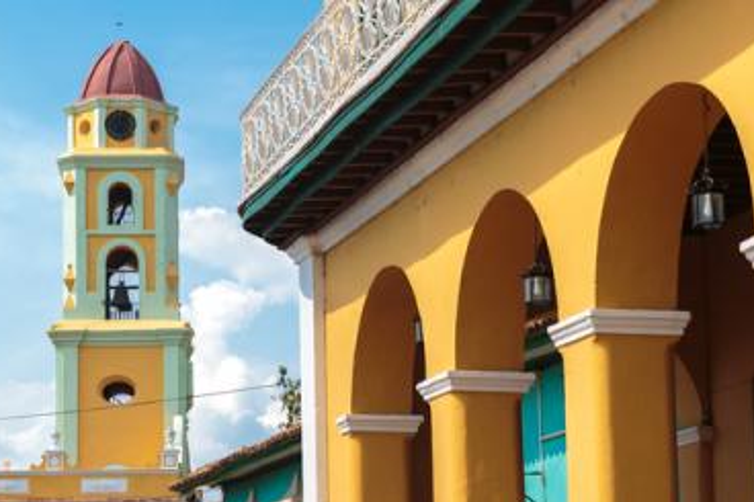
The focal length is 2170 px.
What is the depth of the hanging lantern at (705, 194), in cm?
1075.8
